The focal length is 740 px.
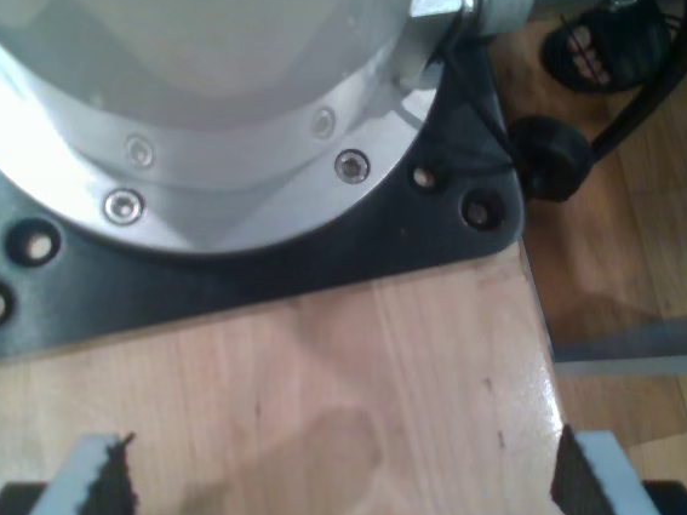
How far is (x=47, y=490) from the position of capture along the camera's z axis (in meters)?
0.110

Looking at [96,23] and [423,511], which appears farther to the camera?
[423,511]

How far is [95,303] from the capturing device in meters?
0.176

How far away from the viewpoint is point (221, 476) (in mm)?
178

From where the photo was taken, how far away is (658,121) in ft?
3.496

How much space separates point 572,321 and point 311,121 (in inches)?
37.67

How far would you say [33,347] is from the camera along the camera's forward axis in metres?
0.172

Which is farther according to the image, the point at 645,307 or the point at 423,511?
the point at 645,307

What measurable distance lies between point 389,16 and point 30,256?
0.122 metres

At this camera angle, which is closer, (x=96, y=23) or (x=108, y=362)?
(x=96, y=23)

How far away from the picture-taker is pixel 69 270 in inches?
6.91

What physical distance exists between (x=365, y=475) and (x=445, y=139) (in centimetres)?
8.6

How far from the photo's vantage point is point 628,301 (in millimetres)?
1022

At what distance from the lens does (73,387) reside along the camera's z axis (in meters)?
0.177

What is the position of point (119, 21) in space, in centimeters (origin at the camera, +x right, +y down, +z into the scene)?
(-2.3, -2.4, 7.6)

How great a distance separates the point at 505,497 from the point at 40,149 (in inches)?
5.25

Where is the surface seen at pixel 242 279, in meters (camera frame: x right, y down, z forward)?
(-0.023, 0.005, 0.168)

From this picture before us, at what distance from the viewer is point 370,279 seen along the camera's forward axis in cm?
18.6

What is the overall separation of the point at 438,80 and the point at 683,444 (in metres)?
0.984

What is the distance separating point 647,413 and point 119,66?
1.033 m

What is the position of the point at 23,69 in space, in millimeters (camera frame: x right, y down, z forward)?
(-40, -24, 95)

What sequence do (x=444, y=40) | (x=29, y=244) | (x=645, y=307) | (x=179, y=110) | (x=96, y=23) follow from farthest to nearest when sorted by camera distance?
(x=645, y=307) → (x=29, y=244) → (x=444, y=40) → (x=179, y=110) → (x=96, y=23)

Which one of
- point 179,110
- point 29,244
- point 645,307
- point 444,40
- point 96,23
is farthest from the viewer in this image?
point 645,307
